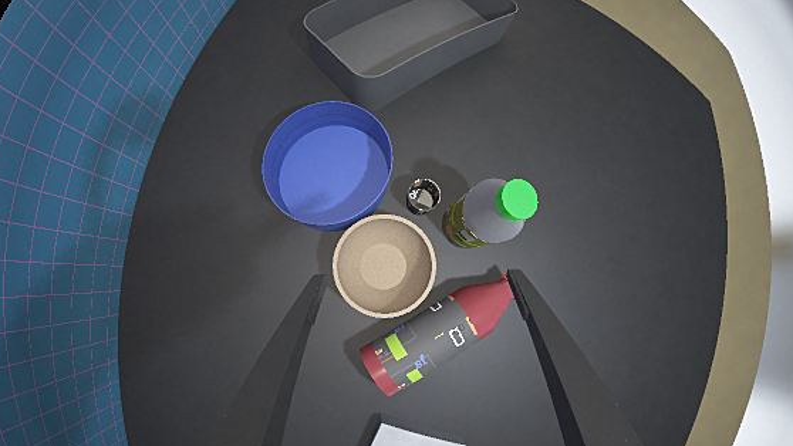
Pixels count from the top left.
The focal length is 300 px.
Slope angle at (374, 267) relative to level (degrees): 0 degrees
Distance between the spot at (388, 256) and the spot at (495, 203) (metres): 0.145 m
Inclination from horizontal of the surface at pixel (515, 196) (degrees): 0 degrees
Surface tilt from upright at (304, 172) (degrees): 90 degrees
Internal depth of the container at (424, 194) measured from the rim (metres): 0.031 m
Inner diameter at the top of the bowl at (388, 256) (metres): 0.092 m
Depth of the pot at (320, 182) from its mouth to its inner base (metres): 0.054 m
